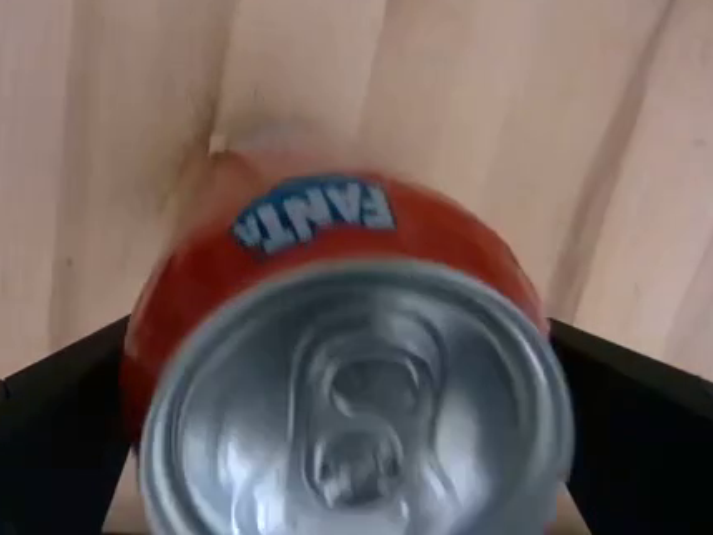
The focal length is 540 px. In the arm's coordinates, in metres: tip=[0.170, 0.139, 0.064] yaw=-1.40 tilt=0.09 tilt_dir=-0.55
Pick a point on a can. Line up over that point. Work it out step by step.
Can: pixel (354, 409)
Where the gripper would land: (340, 330)
Error right in the image ≈ -0.004 m
Error up in the image ≈ 0.006 m, after correcting for the viewing angle (in raw pixels, the point is below the landing spot)
Image right, in the arm's axes = (cos(yaw), sin(yaw)) = (cos(-1.40), sin(-1.40)) = (0.170, -0.985)
Image up, in the arm's axes = (-sin(yaw), cos(yaw)) = (0.985, 0.170)
Move = error right · image right + error up · image up = -0.004 · (0.170, -0.985) + 0.006 · (0.985, 0.170) = (0.005, 0.005) m
New position = tip + move = (0.170, 0.139) + (0.005, 0.005) = (0.175, 0.144) m
Length of the move = √(0.005² + 0.005²) = 0.007 m
Lined up before the move (within 0.02 m)? 0.007 < 0.02, so yes
